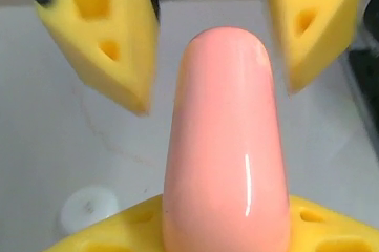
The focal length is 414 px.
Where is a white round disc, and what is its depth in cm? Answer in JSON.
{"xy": [88, 208], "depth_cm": 34.3}
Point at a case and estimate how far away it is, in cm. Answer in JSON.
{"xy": [225, 152], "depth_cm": 6.5}
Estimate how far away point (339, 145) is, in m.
0.416
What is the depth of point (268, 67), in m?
0.088
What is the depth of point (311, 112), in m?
0.452
